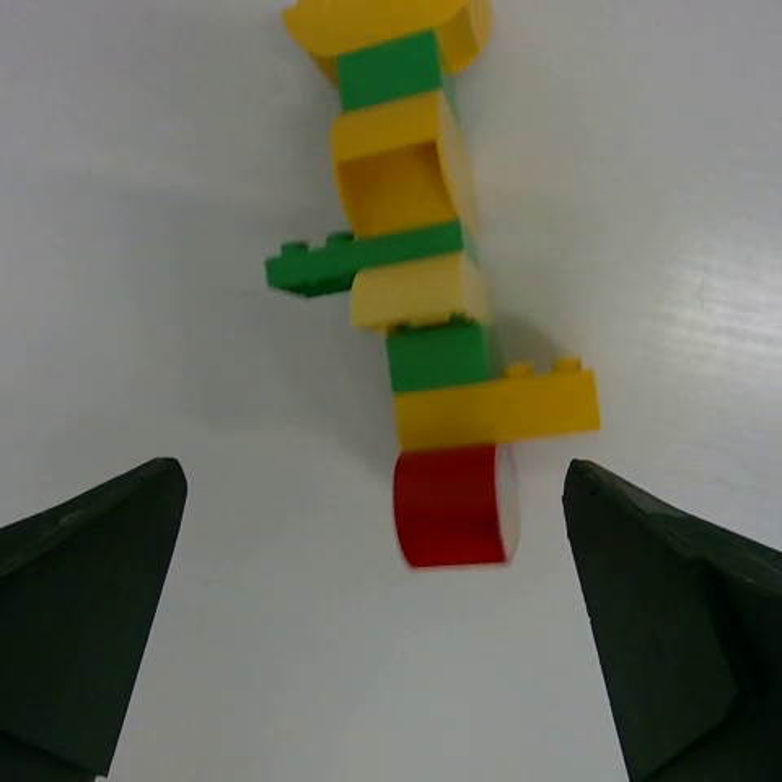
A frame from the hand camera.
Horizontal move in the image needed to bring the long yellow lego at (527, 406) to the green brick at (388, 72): left.
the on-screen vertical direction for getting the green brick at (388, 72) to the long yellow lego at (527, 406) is down
